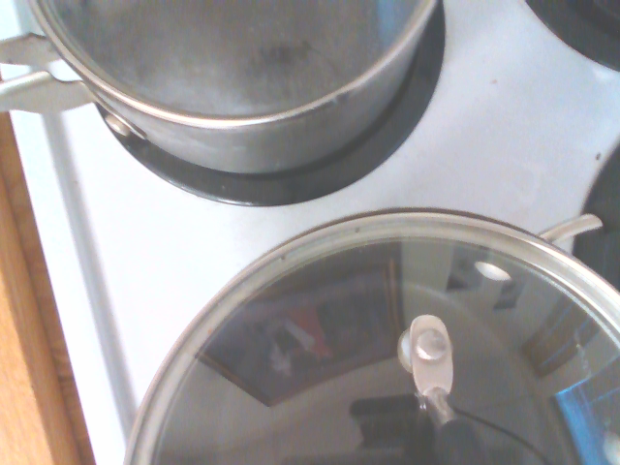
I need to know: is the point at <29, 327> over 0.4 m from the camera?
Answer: nope
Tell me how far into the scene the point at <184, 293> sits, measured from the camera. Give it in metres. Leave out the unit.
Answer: 0.287
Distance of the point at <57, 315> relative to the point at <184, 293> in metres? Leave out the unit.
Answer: 0.060
